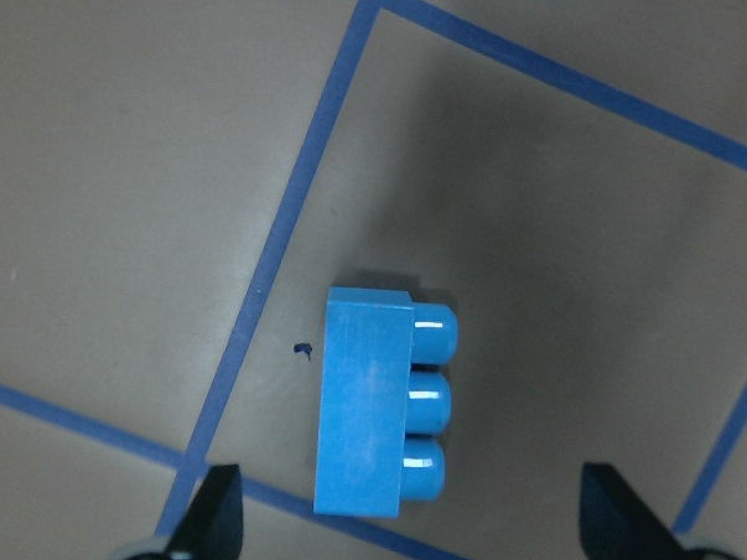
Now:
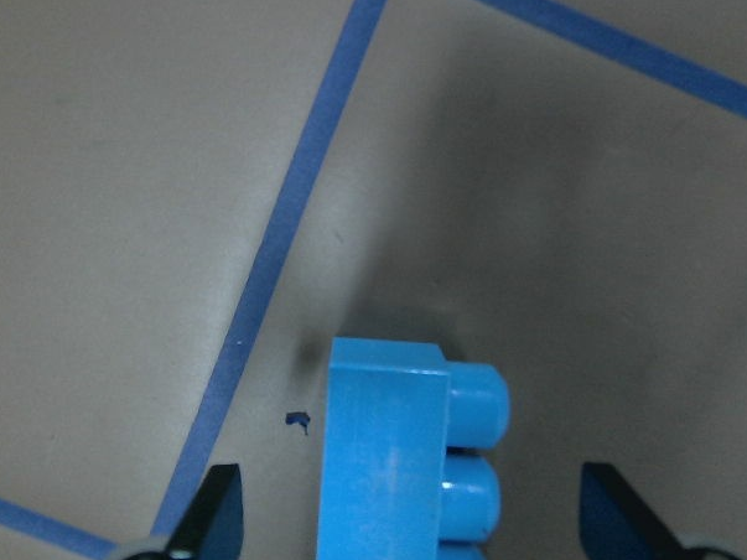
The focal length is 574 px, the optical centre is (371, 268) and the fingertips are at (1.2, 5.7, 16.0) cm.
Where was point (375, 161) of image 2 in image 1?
[362, 156]
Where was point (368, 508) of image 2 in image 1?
[355, 405]
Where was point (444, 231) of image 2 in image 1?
[413, 207]
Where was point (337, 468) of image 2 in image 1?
[333, 378]
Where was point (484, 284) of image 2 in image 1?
[444, 246]
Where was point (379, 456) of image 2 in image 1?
[363, 368]
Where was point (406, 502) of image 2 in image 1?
[383, 400]
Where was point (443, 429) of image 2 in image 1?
[409, 347]
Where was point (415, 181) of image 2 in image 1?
[391, 171]
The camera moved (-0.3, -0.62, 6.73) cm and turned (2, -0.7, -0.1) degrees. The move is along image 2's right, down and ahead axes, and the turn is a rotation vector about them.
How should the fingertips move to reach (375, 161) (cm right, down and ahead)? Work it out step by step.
In image 1: (362, 156)
Lens distortion: small, but there's too little parallax to triangulate reliably
Depth by eye ≈ 19.5 cm
Right of the camera = (x − centre x) × depth ÷ focal length = (375 − 371) × 19.5 ÷ 574 = 0.1 cm
Down from the camera = (y − centre y) × depth ÷ focal length = (161 − 268) × 19.5 ÷ 574 = -3.6 cm
Offset = (right, down, depth) − fingertips = (0.1, -3.6, 19.5) − (1.2, 5.7, 16.0) = (-1.1, -9.3, 3.5) cm
Between the fingers? no
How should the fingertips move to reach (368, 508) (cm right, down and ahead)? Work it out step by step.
In image 1: (355, 405)
Lens distortion: small
With the camera's turn undone = (355, 405) rotated by (-2, 0.7, 0.1) degrees = (362, 426)
Parallax in y = 426 − 508 = -82 px
Pixels from centre = 426 − 268 = 158 px
Depth = (focal length × move down − pixels from centre × move ahead) ÷ parallax = (574 × (-0.62) − 158 × 6.73) ÷ (-82) = (-355.88 − 1063.34) ÷ (-82) = -1419.22 ÷ (-82) = 17.3 cm
Right of the camera = (x − centre x) × depth ÷ focal length = (368 − 371) × 17.3 ÷ 574 = -0.1 cm
Down from the camera = (y − centre y) × depth ÷ focal length = (508 − 268) × 17.3 ÷ 574 = 7.2 cm
Offset = (right, down, depth) − fingertips = (-0.1, 7.2, 17.3) − (1.2, 5.7, 16.0) = (-1.3, 1.5, 1.3) cm
Between the fingers? maybe
